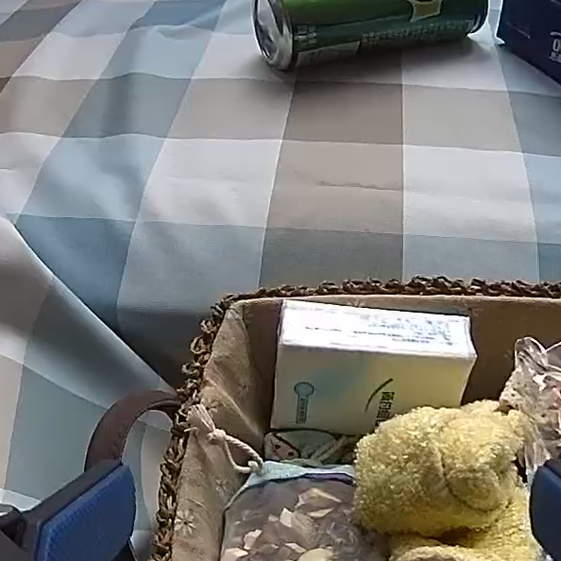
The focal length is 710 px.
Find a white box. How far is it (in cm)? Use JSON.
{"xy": [373, 367], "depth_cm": 26.1}
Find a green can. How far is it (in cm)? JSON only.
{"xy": [373, 12], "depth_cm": 39.0}
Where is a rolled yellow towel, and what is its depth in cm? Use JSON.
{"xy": [450, 498], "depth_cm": 20.9}
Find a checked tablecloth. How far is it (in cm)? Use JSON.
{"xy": [103, 145], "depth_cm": 35.7}
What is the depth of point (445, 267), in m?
0.311
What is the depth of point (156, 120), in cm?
37.1
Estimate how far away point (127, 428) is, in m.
0.212
